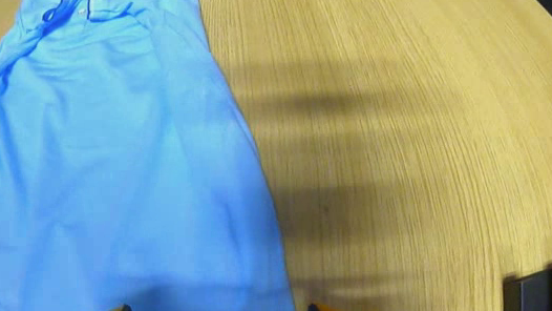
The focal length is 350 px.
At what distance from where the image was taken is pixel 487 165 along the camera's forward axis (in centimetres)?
18.7

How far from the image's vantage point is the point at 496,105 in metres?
0.206

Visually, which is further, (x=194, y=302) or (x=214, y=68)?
(x=214, y=68)

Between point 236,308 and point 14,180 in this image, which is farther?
point 14,180

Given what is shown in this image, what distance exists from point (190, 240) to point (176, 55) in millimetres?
146

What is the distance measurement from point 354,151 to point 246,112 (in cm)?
7.3

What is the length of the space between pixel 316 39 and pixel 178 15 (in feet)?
0.373

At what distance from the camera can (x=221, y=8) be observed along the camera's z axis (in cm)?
27.0

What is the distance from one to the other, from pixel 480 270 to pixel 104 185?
233mm

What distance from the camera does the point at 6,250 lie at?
0.536 feet

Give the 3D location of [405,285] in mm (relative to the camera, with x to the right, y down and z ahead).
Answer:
(72, 76, 159)

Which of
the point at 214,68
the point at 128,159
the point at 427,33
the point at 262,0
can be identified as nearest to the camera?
the point at 128,159

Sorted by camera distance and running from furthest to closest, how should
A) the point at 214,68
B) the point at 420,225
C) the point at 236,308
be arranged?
1. the point at 214,68
2. the point at 420,225
3. the point at 236,308

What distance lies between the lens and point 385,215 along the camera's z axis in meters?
0.177

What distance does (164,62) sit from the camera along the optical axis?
8.73 inches

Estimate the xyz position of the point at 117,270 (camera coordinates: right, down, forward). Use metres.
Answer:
(-0.086, 0.073, 0.162)

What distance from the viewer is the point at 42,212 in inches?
6.97

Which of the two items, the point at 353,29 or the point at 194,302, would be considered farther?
the point at 353,29

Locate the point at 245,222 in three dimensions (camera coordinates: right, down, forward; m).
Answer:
(-0.016, 0.039, 0.172)

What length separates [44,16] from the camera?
0.249 metres

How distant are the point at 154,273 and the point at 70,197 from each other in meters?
0.081

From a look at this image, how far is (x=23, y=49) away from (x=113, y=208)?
8.89 inches

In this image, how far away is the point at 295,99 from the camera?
21.6cm
